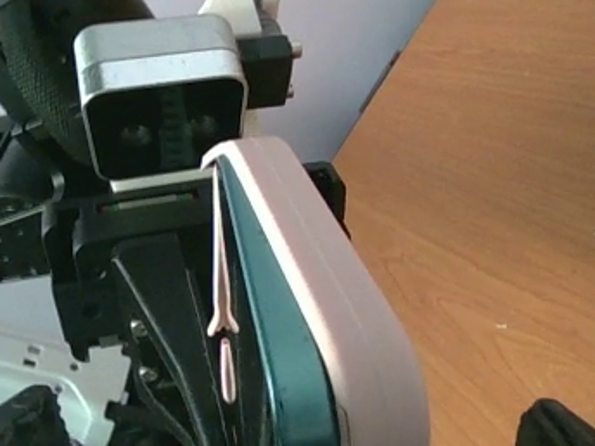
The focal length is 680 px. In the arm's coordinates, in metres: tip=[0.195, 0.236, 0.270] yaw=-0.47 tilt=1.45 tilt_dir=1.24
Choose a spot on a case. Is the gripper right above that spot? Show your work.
Case: at (381, 329)
Where the gripper would land: below the image
Gap right in the image ≈ 0.018 m
Gap up in the image ≈ 0.004 m
Image right, in the arm's axes = (cos(yaw), sin(yaw)) = (cos(-0.47), sin(-0.47)) = (0.892, -0.453)
Image up, in the arm's axes = (-sin(yaw), cos(yaw)) = (0.453, 0.892)
Move = gap right × image right + gap up × image up = 0.018 × (0.892, -0.453) + 0.004 × (0.453, 0.892) = (0.018, -0.005) m
Goal = tip + move = (0.195, 0.236) + (0.018, -0.005) = (0.213, 0.231) m
Distance to move = √(0.018² + (-0.005)²) = 0.019 m
Lined up (within 0.02 m)? 0.019 < 0.02, so yes
